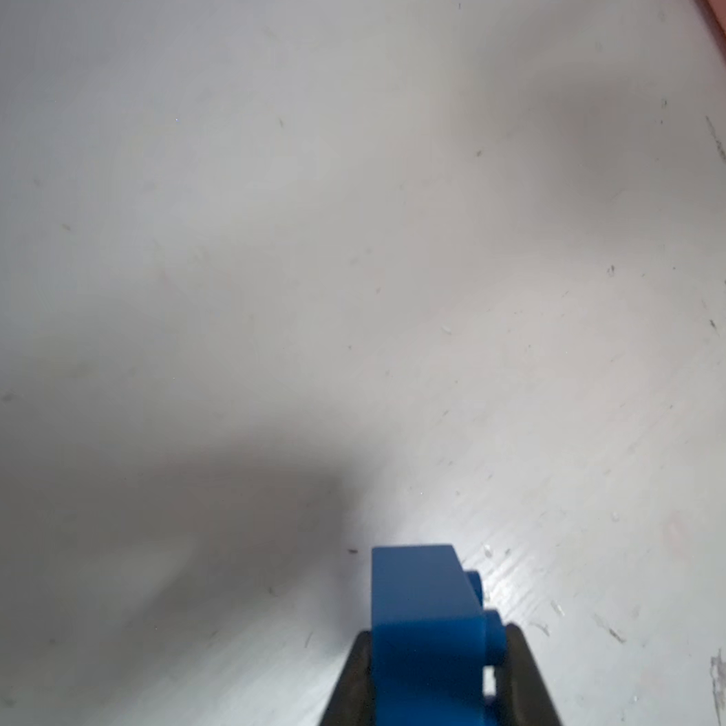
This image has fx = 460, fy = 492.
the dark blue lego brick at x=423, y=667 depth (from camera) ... 0.08 metres
